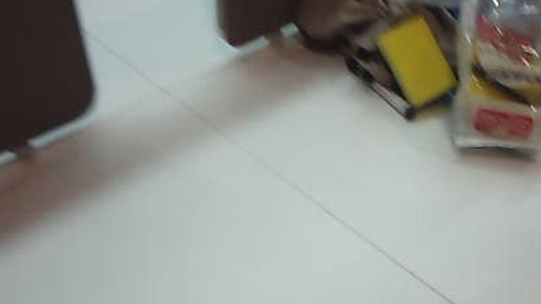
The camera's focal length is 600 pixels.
How wide should I open the fingers to get around the yellow item among clutter in cm? 7.0 centimeters
The length of the yellow item among clutter is what in cm? 11.0 centimeters
Distance of the yellow item among clutter from the lens in cm? 80.1 centimeters
